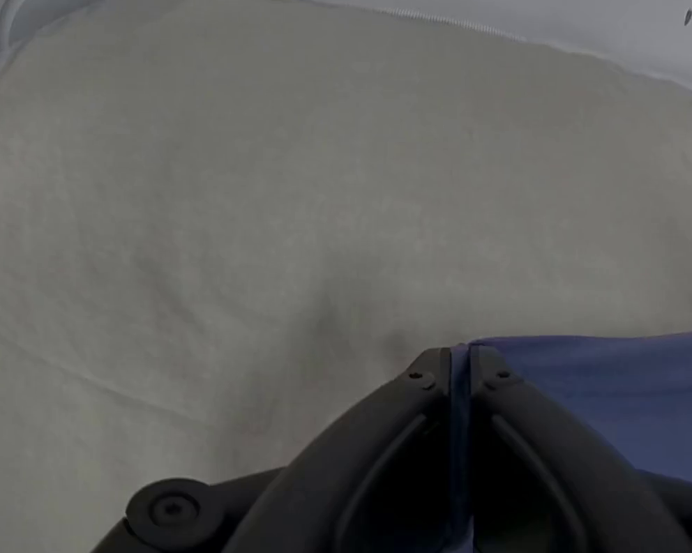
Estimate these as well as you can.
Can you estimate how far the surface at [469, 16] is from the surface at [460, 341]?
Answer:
865 millimetres
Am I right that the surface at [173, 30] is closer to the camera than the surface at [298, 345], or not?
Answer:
no
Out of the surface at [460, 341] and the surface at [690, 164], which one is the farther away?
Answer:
the surface at [690, 164]
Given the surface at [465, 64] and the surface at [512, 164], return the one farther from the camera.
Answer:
the surface at [465, 64]
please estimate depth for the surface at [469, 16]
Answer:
769 millimetres
